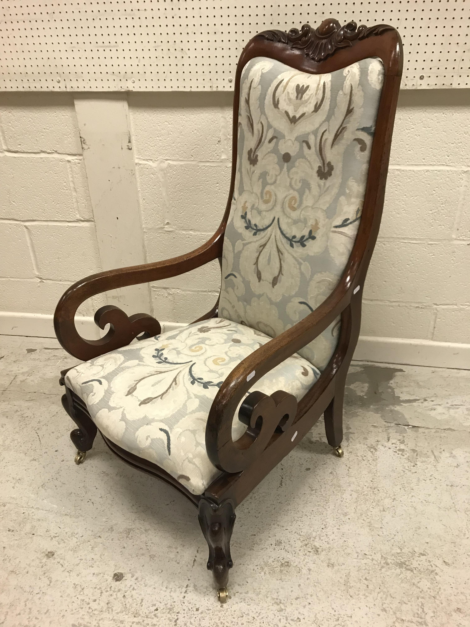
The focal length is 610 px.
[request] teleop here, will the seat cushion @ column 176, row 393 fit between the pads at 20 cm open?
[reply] no
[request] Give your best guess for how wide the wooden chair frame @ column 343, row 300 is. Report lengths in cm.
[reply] 53 cm
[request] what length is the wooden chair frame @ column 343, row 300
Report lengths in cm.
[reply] 118 cm
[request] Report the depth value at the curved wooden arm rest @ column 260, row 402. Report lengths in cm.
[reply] 110 cm
